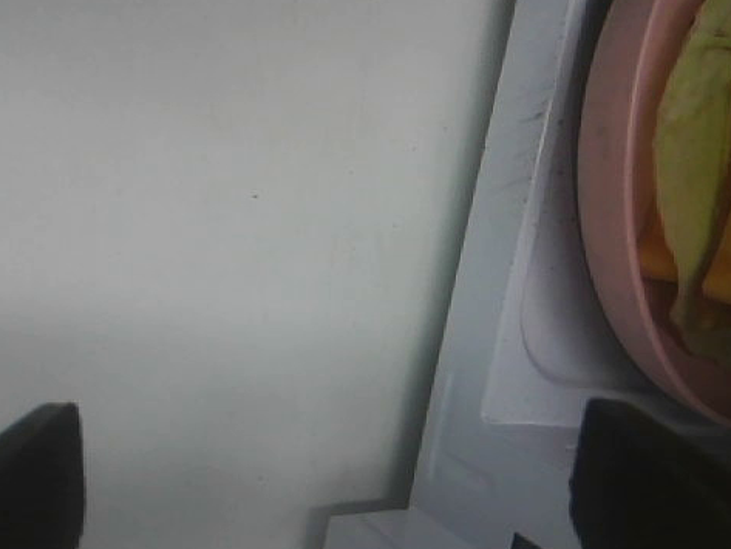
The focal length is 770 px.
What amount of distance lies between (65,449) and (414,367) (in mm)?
212

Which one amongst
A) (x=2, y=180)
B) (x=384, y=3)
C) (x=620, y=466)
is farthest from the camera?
(x=384, y=3)

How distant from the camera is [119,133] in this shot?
24.0 cm

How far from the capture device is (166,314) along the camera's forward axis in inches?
10.10

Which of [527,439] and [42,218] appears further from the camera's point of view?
[527,439]

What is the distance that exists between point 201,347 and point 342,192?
0.250 ft

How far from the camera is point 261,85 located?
0.861ft

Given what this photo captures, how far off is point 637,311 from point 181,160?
153 mm

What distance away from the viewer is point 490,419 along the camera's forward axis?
10.60 inches

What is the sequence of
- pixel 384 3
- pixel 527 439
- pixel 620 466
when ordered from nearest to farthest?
pixel 620 466
pixel 527 439
pixel 384 3

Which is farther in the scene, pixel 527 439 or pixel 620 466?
pixel 527 439

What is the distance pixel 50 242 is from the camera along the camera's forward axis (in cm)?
23.4

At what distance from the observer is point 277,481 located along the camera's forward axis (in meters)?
0.289

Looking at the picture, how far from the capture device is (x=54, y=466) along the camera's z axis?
10.5 cm

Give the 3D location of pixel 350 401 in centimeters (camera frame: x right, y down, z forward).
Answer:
(-0.6, 4.9, 30.0)

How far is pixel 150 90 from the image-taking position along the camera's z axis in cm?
24.3

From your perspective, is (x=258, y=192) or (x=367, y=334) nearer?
(x=258, y=192)

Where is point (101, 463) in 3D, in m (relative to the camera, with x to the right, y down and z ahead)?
(-0.087, 0.062, 0.252)

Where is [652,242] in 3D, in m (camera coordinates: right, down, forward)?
(0.099, -0.011, 0.273)

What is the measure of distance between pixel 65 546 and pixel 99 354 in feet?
0.470

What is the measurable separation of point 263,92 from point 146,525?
15.3 cm

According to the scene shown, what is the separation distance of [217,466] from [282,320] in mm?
56

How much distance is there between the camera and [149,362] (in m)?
0.256
